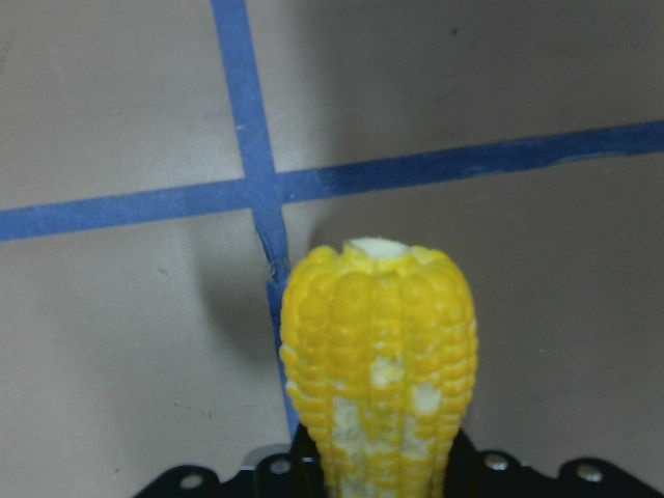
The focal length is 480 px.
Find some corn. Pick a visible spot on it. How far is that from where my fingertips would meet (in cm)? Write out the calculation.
Where the fingertips would meet: at (372, 423), depth ≈ 16.0 cm
Corn: at (379, 352), depth ≈ 10.5 cm
Ahead = object depth − fingertip depth = 10.5 − 16.0 = -5.5 cm
Right of the fingertips ≈ -0.3 cm
Down from the fingertips ≈ -3.5 cm
Straight-line distance = √(ahead² + right² + down²) = √((-5.5)² + (-0.3)² + (-3.5)²) = 6.5 cm
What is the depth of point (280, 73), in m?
0.14
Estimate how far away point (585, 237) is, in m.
0.16
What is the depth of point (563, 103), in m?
0.15
